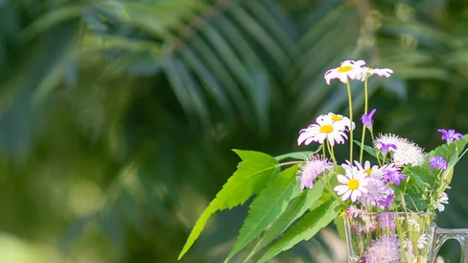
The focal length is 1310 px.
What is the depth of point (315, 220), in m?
1.133
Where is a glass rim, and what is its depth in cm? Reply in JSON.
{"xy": [399, 213], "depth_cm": 109.8}
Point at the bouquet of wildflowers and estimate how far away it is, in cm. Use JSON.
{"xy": [336, 179], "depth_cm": 114.6}
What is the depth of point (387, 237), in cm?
109.5
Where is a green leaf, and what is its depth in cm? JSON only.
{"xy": [237, 188], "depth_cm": 112.4}
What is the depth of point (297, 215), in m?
1.120
